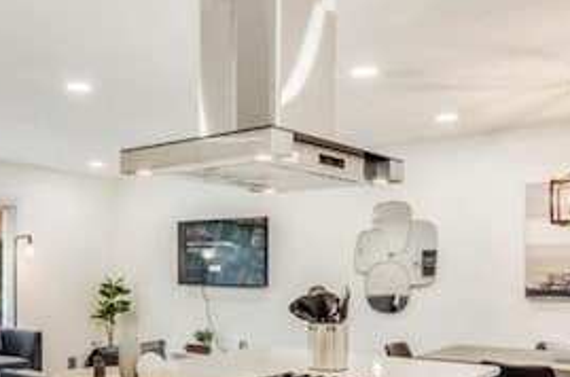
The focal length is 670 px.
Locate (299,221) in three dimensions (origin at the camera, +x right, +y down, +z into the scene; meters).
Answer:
(0.12, 0.33, 6.60)

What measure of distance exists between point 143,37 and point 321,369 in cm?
181

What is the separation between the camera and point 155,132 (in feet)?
17.8

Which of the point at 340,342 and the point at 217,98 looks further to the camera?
the point at 340,342

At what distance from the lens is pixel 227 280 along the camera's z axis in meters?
6.95

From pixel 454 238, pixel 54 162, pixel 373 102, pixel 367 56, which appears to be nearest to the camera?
pixel 367 56

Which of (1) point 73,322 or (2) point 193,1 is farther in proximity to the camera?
(1) point 73,322

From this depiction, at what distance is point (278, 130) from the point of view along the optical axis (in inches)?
76.1

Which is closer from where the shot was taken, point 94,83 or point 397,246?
point 94,83

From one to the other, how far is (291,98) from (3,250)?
564 cm

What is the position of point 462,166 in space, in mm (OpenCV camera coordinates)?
(1437, -156, 5838)

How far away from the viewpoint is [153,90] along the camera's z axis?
4.26 metres

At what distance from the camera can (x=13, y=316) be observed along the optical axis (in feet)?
22.3

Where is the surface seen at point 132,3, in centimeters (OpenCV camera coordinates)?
(-66, -78, 294)

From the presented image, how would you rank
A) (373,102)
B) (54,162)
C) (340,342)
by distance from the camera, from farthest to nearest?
(54,162) > (373,102) > (340,342)

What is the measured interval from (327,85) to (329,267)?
4.15 meters

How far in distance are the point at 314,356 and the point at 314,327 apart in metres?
0.14

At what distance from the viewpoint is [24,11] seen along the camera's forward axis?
2.97m

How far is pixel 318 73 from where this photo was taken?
2.35m

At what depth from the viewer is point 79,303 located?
7.49 meters

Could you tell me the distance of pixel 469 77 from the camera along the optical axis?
4.15 metres

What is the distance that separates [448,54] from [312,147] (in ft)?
6.12

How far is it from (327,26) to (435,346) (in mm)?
4068
